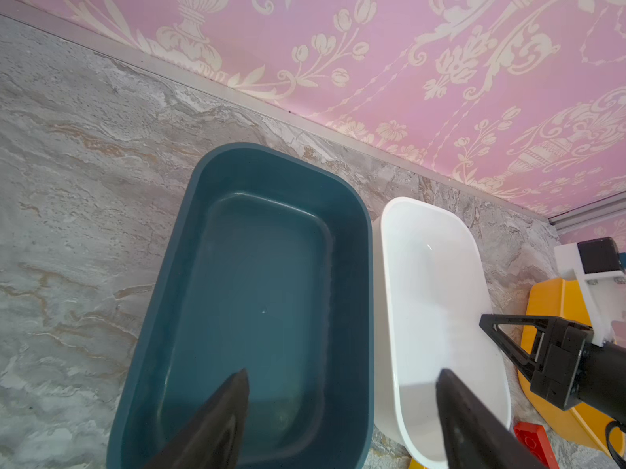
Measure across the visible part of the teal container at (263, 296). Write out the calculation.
True span: about 15.9 cm
Edge pixels: (148, 308), (372, 308)
Span in pixels = 372 - 148 = 224 px
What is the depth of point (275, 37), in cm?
29.1
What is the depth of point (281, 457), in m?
0.215
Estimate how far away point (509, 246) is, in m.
0.532
